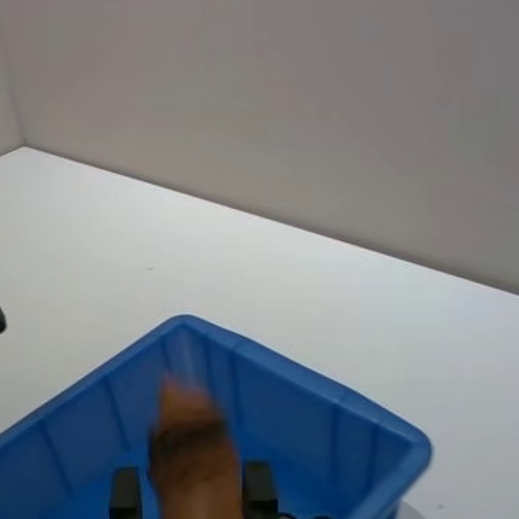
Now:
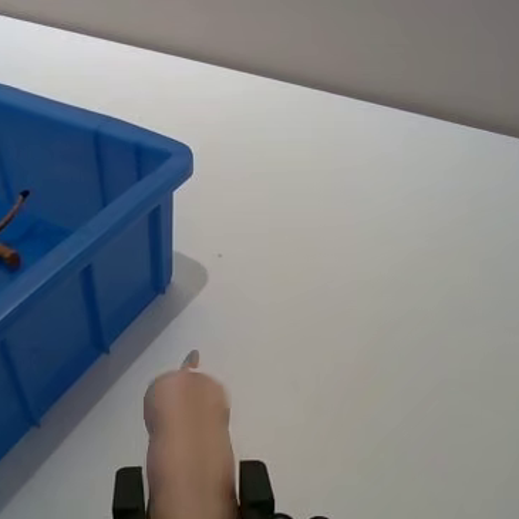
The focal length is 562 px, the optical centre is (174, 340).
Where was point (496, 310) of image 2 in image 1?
out of view
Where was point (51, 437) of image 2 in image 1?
out of view
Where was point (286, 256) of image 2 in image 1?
[512, 517]
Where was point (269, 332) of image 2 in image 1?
out of view
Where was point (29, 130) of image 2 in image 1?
[270, 385]
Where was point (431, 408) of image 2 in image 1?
out of view
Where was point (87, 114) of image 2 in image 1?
[327, 384]
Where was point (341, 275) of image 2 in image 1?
out of view
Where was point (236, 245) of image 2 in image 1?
[458, 495]
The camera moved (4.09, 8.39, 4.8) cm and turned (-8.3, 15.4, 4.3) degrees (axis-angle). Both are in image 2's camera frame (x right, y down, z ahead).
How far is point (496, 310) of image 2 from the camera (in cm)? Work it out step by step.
Match in image 1: out of view, so can't triangulate
Estimated depth: about 27.4 cm
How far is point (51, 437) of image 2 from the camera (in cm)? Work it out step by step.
Match in image 1: out of view, so can't triangulate
Estimated depth: about 23.0 cm
